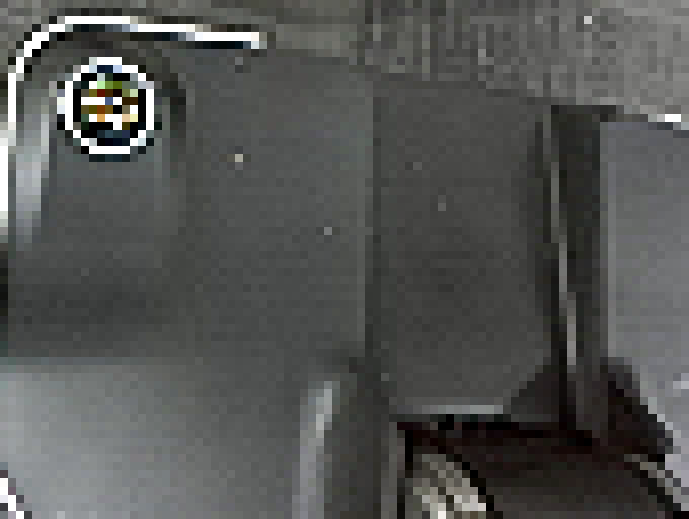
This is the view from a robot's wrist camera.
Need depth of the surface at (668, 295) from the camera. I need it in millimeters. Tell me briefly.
The surface at (668, 295) lies at roughly 590 mm from the camera.
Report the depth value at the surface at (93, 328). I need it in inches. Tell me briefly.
Measured from the camera, the surface at (93, 328) is 15.2 in away.
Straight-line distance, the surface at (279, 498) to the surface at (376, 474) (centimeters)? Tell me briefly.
As the crow flies, the surface at (279, 498) to the surface at (376, 474) is 5.9 cm.
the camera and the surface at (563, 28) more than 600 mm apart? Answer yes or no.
yes
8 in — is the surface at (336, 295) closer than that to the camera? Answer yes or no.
no
